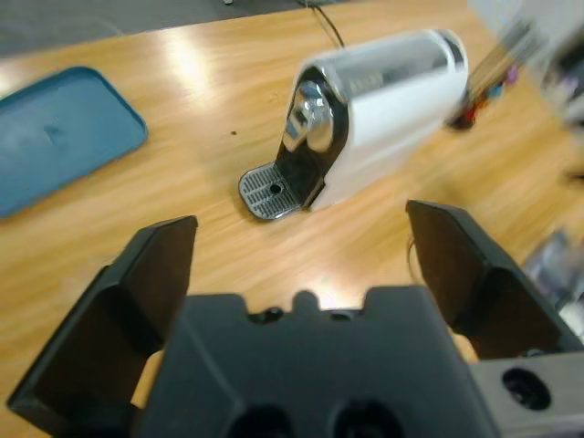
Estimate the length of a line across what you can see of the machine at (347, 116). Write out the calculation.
Actual size ≈ 32.6 cm
Endpoints: (238, 185), (463, 45)
Size in pixels = √((463 − 238)² + (185 − 45)²) = 265 px
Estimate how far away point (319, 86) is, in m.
0.262
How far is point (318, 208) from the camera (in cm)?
43.2
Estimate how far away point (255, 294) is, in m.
0.376
